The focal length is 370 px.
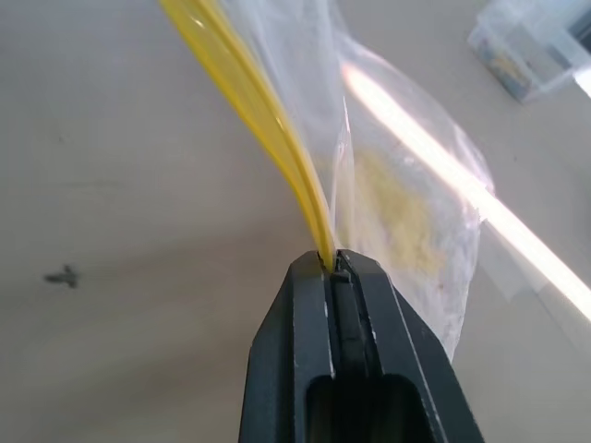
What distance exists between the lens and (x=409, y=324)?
66 millimetres

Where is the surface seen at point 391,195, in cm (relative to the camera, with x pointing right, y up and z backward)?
(4.9, 1.3, -17.8)

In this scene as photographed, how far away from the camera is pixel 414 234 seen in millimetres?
172

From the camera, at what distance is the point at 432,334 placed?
65mm

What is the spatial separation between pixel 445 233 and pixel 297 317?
0.140 metres

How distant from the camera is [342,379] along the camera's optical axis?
60 millimetres

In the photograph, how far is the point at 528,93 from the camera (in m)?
0.366

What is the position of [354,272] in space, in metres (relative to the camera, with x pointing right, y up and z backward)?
(0.013, -0.010, -0.076)

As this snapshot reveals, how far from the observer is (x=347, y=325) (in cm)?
6.6

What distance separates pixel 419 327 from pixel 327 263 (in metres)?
0.027

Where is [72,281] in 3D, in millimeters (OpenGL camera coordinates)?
(-74, -20, -123)

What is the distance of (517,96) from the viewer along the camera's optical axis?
370 millimetres

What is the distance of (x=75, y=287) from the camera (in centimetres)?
12.4

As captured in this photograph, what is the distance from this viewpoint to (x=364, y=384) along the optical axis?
6.0 cm
